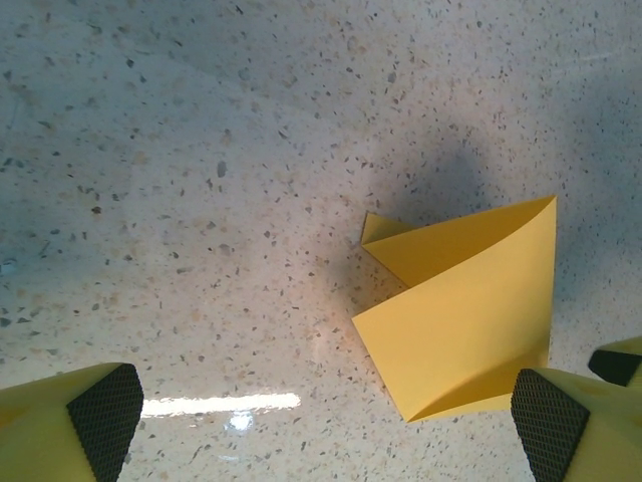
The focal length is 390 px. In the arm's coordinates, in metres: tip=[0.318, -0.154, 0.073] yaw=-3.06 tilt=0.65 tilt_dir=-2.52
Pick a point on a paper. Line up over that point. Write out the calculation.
Paper: pixel (451, 341)
Going straight down, the gripper lands at: (233, 309)
Offset right in the picture ~ 0.093 m
Offset up in the picture ~ -0.026 m
Picture right, in the arm's axes = (cos(yaw), sin(yaw)) = (cos(-3.06), sin(-3.06)) = (-0.997, -0.082)
Picture up, in the arm's axes = (-sin(yaw), cos(yaw)) = (0.082, -0.997)
Move = offset right * picture right + offset up * picture up = 0.093 * (-0.997, -0.082) + (-0.026) * (0.082, -0.997) = (-0.095, 0.018) m
New position = tip + move = (0.318, -0.154) + (-0.095, 0.018) = (0.223, -0.136) m
Length of the move = sqrt((-0.095)**2 + 0.018**2) = 0.097 m
Already lined up (within 0.02 m)? 0.097 >= 0.02, so no
